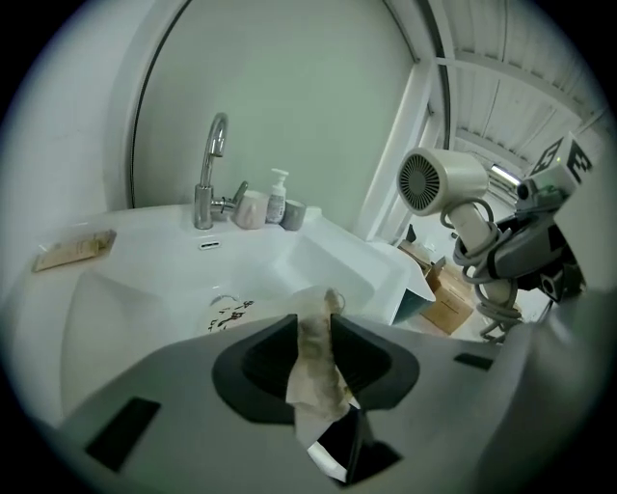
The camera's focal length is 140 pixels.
As far as I can tell, the surface at [210, 235] is 31.1 centimeters from the camera.
The straight-line distance between the surface at [305, 279] and the surface at [372, 227] is 114.0 centimeters.
Measured from the camera, the surface at [372, 227] sits behind the surface at [359, 143] by 51.6 centimeters.
